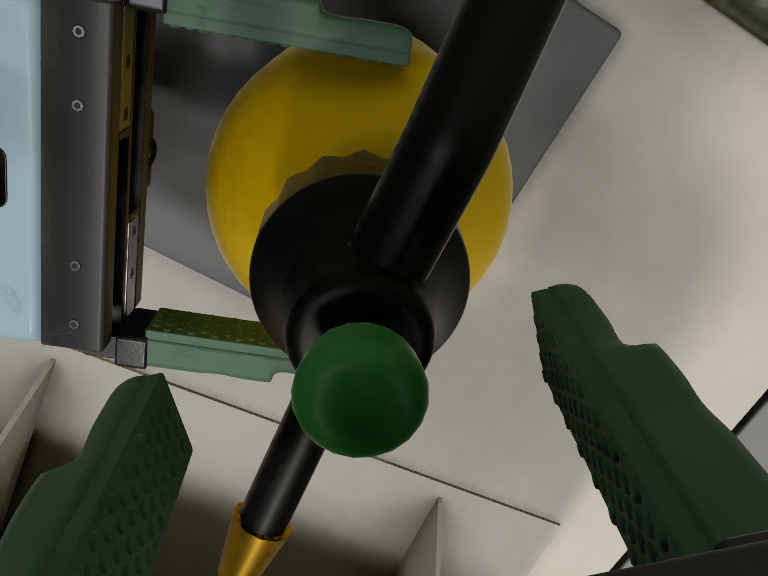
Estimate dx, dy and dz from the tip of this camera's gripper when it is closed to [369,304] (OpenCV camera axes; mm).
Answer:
(3, -14, 3)

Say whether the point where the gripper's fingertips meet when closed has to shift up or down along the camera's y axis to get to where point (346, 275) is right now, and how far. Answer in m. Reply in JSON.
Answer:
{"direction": "up", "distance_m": 0.020}

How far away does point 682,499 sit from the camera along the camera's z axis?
0.085 m

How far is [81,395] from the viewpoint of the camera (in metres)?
0.439

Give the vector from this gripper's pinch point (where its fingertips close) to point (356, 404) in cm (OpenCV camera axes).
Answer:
(0.1, 0.4, -1.8)

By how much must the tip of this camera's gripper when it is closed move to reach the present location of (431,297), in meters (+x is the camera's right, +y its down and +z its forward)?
(0.017, -0.015, 0.014)

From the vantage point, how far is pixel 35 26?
206 millimetres

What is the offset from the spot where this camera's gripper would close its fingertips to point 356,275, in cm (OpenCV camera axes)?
(0.0, -2.0, 0.2)

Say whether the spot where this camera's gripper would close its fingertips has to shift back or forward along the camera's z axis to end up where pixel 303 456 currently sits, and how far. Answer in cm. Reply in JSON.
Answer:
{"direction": "forward", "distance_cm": 2.5}

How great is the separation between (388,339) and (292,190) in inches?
2.72

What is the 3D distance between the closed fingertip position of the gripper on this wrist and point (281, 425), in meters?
0.037

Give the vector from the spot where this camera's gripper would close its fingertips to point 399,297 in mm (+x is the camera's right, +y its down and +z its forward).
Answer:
(9, -16, 3)

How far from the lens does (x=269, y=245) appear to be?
183mm

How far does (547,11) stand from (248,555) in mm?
142

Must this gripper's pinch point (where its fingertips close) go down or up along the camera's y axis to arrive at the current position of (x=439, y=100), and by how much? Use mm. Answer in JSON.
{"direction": "up", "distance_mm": 55}

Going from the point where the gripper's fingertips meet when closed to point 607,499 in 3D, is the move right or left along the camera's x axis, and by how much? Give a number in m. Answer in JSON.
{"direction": "right", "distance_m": 0.040}

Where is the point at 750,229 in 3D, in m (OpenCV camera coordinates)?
(0.207, -0.033, 0.416)

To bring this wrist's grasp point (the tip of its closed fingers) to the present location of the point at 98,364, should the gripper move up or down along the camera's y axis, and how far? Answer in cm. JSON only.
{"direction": "down", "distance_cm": 2.7}

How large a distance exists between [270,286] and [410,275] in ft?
0.138

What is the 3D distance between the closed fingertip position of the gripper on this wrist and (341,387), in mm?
19
